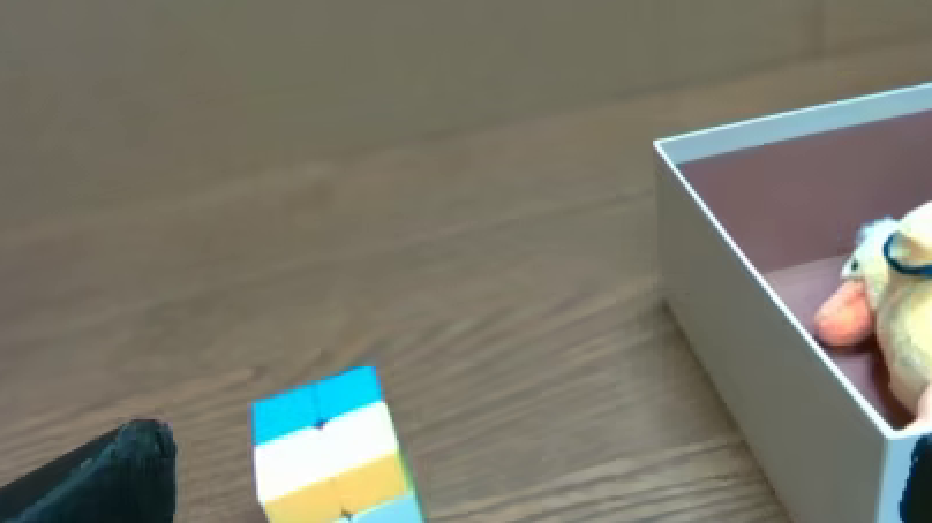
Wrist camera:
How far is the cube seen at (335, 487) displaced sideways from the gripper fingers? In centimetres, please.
7.2 centimetres left
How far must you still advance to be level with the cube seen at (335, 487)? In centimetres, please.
roughly 11.7 centimetres
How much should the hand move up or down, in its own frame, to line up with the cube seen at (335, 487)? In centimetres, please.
13.3 centimetres down
